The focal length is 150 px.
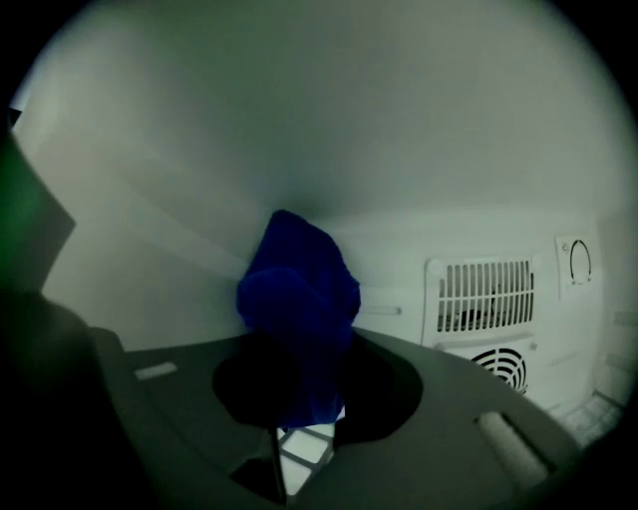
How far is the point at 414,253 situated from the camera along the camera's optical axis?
0.313 feet

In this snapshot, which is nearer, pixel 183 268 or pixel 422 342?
pixel 183 268

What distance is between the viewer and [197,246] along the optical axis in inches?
2.79

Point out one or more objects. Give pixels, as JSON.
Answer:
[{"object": "dial", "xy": [579, 262]}, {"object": "white liner", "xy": [299, 120]}, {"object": "cloth", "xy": [299, 294]}, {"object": "vent", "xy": [482, 294]}]

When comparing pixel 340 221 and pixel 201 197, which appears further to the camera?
pixel 340 221

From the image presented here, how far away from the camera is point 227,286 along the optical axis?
0.088 metres

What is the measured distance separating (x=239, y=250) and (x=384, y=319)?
0.113 m

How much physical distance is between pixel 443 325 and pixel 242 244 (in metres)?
0.151

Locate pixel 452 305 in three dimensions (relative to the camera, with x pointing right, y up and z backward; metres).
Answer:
(0.088, -0.036, -0.080)

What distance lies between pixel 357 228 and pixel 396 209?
0.032 m

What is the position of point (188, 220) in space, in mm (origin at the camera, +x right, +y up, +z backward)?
(-72, 17, -66)

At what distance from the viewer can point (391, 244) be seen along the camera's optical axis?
0.103 m

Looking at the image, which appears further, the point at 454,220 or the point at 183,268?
the point at 454,220

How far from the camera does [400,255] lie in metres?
0.099

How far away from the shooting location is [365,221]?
111 millimetres

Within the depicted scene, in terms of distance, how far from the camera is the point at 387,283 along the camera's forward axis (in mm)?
100

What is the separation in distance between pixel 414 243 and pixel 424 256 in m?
0.011

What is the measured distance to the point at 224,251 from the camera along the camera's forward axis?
0.087 metres
